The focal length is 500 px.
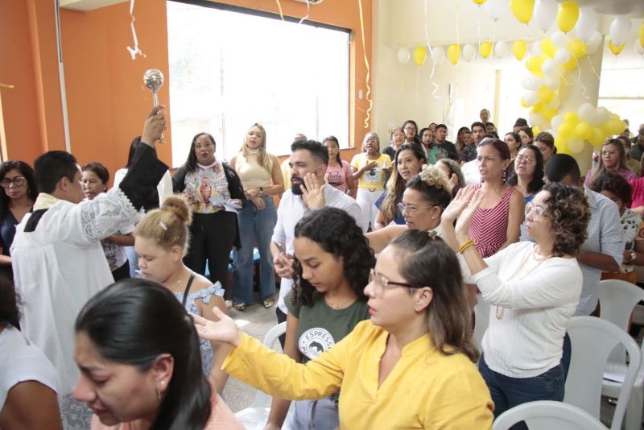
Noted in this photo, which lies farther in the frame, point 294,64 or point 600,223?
point 294,64

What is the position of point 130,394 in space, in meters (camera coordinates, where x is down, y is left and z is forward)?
(0.31, 0.33, 0.87)

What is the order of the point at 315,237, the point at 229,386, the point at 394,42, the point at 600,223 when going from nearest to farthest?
the point at 315,237
the point at 600,223
the point at 229,386
the point at 394,42

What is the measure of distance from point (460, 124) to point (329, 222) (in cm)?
1162

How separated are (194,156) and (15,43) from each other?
5.25 ft

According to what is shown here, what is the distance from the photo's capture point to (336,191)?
2.71m

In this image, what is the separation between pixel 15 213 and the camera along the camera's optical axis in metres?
2.74

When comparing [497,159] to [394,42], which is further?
[394,42]

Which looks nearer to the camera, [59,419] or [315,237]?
[59,419]

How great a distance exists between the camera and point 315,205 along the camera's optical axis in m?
2.39

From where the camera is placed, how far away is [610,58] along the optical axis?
11.9 metres

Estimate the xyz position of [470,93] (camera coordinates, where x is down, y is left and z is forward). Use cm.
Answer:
(-311, -378, 1271)

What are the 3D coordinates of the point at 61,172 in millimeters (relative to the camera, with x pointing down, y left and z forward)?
(-173, 1064, 2039)

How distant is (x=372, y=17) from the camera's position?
8.84 m

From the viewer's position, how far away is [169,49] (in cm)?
555

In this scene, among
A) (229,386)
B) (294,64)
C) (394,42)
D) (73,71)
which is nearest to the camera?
(229,386)

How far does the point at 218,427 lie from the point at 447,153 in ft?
22.0

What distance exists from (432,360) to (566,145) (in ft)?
19.9

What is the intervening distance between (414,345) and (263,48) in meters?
6.34

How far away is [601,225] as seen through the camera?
2555 millimetres

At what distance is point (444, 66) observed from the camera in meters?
11.2

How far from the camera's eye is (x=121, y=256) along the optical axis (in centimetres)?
312

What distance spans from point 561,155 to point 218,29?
4.62 meters
